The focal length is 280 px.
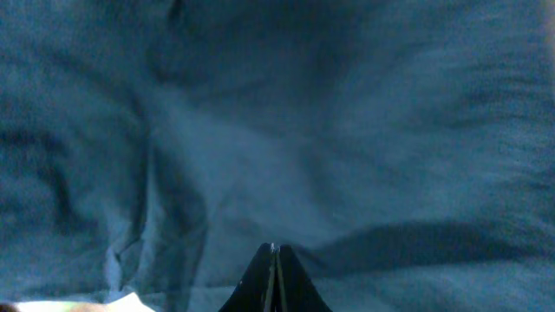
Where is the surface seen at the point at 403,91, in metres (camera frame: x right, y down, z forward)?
(0.084, -0.041, 0.183)

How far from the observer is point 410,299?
0.610 feet

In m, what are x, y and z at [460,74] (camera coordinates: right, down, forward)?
(0.113, -0.049, 0.170)

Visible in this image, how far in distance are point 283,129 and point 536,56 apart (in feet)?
0.512

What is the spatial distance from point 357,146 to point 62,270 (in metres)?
0.289

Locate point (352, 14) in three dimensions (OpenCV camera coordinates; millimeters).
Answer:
(53, -96, 192)

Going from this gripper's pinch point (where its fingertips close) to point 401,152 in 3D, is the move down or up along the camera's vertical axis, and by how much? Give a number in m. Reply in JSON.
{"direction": "up", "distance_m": 0.036}

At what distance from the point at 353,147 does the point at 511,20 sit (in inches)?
4.50

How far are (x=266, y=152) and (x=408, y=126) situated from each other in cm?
10.3

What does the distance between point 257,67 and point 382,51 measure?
3.59 inches

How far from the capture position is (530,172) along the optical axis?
0.160m

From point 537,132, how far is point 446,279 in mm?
102

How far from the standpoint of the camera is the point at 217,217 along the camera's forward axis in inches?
9.42

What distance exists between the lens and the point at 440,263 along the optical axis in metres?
0.178

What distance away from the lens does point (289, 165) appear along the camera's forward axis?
214 mm

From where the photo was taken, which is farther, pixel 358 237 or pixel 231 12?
pixel 231 12

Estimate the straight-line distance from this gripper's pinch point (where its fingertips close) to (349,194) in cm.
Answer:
11.7

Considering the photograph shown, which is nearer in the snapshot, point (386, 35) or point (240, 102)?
point (386, 35)

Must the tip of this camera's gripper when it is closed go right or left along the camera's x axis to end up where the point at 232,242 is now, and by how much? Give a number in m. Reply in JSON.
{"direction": "left", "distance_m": 0.035}

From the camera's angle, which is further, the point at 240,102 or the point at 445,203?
the point at 240,102

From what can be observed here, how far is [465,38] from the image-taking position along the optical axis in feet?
0.553

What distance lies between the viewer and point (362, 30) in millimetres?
190

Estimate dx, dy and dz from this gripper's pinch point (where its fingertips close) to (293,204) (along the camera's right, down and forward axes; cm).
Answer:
(1.4, 0.3, 12.0)

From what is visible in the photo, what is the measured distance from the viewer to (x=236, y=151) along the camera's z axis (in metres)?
0.232

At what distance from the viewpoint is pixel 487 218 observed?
0.551 feet
